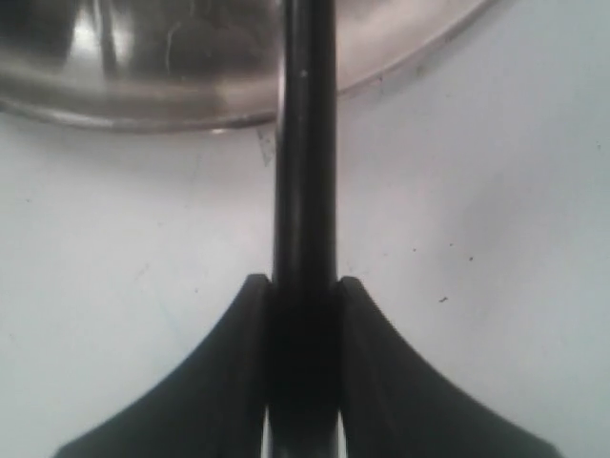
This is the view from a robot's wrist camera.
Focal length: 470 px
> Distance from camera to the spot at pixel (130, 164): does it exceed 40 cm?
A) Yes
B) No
B) No
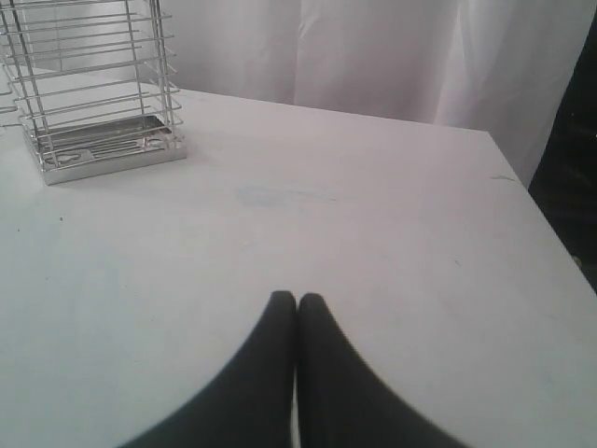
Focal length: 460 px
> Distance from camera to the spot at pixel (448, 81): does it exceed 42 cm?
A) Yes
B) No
A) Yes
